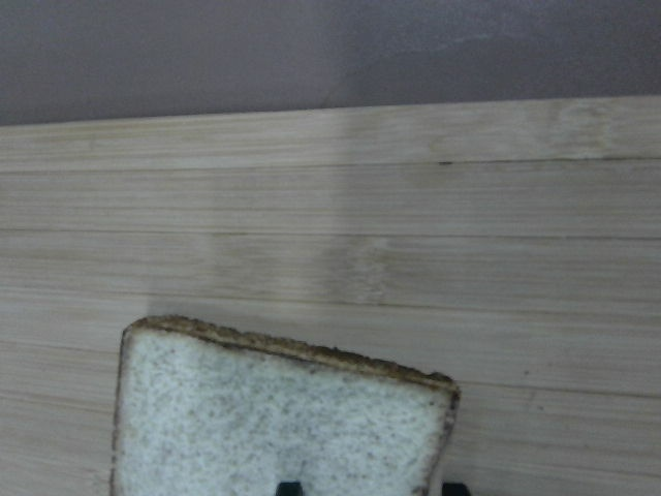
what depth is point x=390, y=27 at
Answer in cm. Approximately 16.7 centimeters
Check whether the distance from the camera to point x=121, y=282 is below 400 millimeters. Yes
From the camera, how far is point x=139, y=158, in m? Approximately 0.174 meters
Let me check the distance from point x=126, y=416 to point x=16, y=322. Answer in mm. Approximately 67 millimeters
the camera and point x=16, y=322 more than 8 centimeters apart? Yes
